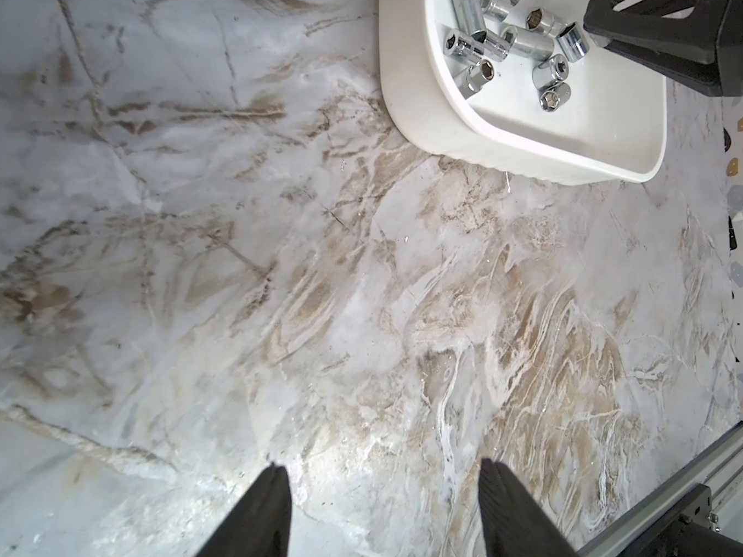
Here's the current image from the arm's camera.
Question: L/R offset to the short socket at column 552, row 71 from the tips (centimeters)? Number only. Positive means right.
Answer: 13.1

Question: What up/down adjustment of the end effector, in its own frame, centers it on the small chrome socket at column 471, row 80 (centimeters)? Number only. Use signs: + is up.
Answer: 8.4

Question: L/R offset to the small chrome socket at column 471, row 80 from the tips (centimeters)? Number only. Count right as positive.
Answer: 5.6

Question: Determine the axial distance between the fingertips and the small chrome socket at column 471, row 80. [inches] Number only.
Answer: 8.2

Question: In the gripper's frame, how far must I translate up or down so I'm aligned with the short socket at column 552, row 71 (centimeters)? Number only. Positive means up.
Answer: 8.9

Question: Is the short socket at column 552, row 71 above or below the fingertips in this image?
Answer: above

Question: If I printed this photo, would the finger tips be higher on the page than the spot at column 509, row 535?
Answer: yes

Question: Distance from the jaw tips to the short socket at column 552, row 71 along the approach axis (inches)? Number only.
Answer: 10.4

